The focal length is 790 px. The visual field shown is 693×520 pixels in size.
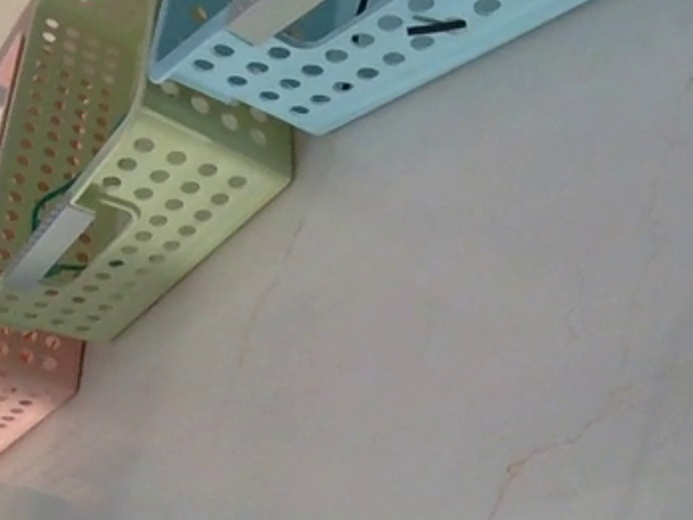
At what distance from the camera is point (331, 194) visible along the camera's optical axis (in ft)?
1.094

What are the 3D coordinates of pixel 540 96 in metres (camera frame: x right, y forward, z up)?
(0.063, 0.254, 0.053)

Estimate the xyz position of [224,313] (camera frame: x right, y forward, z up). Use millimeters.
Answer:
(-58, 373, -26)

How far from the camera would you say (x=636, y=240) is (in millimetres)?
208

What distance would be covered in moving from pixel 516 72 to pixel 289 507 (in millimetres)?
174

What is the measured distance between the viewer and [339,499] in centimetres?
26.6

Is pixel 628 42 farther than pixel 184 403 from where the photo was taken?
No

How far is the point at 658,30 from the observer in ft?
0.742

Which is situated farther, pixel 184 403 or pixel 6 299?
pixel 6 299

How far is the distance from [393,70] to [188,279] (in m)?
0.178

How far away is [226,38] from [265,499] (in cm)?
17.0

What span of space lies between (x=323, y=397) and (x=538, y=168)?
115 mm

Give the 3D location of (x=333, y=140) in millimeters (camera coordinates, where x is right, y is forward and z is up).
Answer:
(-6, 347, 52)

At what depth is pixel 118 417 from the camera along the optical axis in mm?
430

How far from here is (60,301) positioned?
0.417m

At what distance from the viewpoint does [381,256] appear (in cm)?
29.3

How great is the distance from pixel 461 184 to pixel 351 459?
0.102 metres

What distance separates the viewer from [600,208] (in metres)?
0.221

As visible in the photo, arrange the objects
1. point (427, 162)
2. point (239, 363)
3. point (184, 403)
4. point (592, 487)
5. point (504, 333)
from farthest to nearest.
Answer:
point (184, 403) → point (239, 363) → point (427, 162) → point (504, 333) → point (592, 487)

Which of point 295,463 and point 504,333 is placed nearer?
point 504,333

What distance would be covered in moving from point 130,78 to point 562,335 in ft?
1.550

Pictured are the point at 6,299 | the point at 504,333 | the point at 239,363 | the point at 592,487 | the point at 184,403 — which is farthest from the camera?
the point at 6,299

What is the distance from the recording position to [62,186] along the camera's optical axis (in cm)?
51.6
